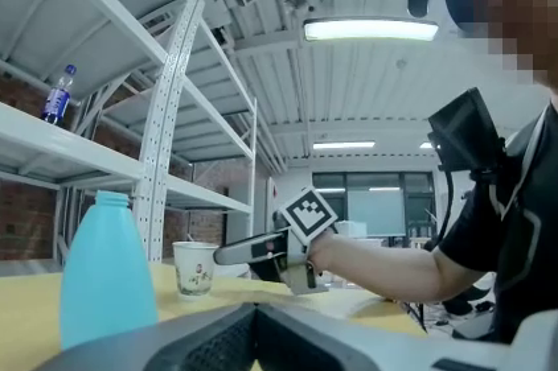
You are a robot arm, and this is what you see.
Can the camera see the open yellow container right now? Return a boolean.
false
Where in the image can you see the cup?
(192, 266)
